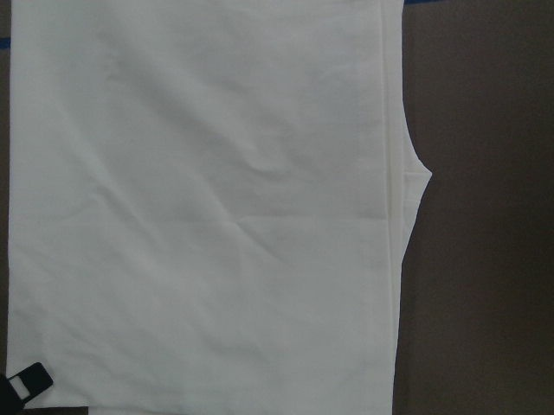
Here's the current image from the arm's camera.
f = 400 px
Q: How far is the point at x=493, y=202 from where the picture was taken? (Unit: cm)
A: I'd estimate 29 cm.
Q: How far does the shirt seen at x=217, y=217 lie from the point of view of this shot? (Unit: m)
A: It's about 0.31 m away.
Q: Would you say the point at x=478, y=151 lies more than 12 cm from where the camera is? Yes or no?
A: yes
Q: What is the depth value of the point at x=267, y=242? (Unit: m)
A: 0.30 m or so.
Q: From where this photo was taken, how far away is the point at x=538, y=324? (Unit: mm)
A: It's roughly 278 mm from the lens.
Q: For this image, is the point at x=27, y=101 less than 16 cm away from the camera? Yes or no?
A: no
